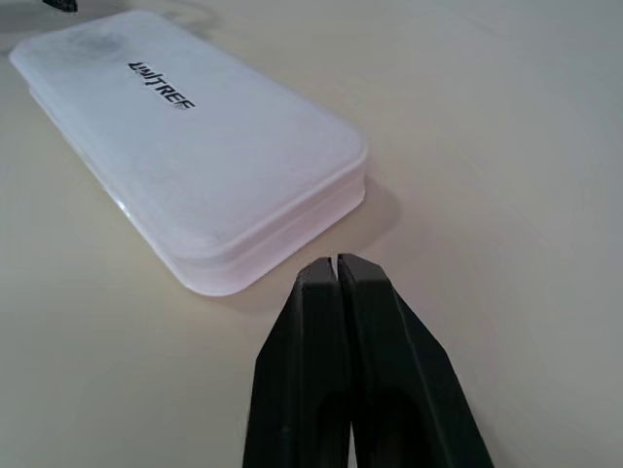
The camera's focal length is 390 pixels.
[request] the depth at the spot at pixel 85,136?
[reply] 14.0 cm
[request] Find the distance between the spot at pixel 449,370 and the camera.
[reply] 6.2 cm
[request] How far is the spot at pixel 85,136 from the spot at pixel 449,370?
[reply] 14.3 cm
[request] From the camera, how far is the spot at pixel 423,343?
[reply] 6.5 cm
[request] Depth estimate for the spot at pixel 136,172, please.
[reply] 12.5 cm
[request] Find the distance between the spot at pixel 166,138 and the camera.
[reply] 13.6 cm
